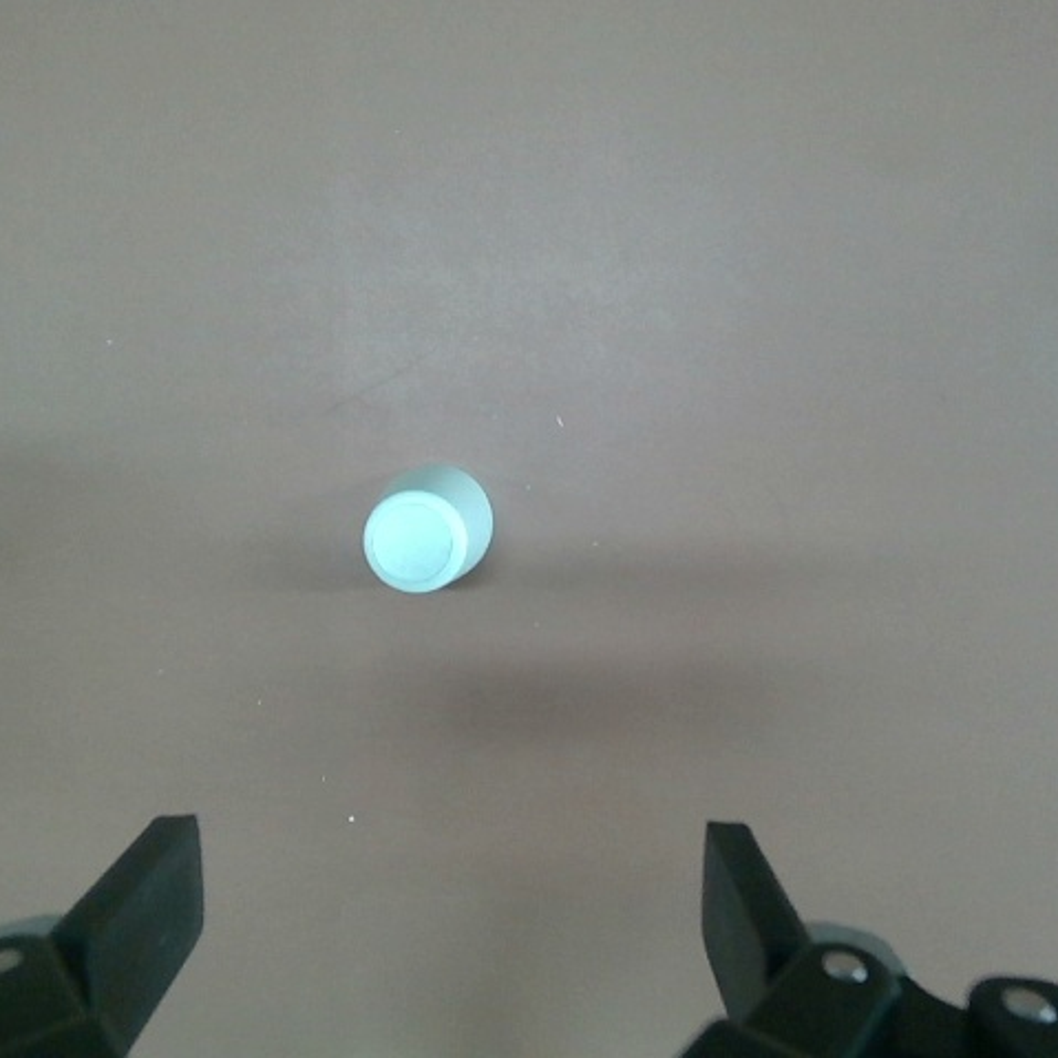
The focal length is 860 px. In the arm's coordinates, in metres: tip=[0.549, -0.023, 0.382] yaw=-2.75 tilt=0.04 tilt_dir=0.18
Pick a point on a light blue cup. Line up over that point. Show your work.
Light blue cup: pixel (431, 522)
Where the gripper would land: (518, 559)
Error right in the image ≈ -0.044 m
Error up in the image ≈ 0.033 m
Image right, in the arm's axes = (cos(yaw), sin(yaw)) = (cos(-2.75), sin(-2.75)) = (-0.924, -0.382)
Image up, in the arm's axes = (-sin(yaw), cos(yaw)) = (0.382, -0.924)
Move = error right × image right + error up × image up = -0.044 × (-0.924, -0.382) + 0.033 × (0.382, -0.924) = (0.053, -0.014) m
New position = tip + move = (0.549, -0.023) + (0.053, -0.014) = (0.602, -0.037) m
Length of the move = √(0.053² + (-0.014)²) = 0.055 m
Lined up already (within 0.02 m)? 0.055 ≥ 0.02, so no
